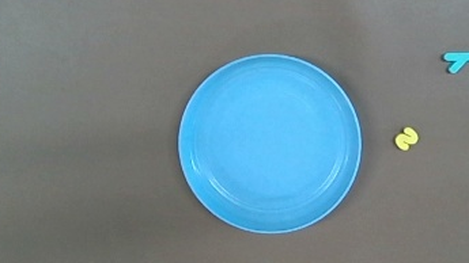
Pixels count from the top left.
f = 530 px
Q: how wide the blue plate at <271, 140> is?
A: ~19.8 centimeters
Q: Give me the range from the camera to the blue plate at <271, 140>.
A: ~58.8 centimeters
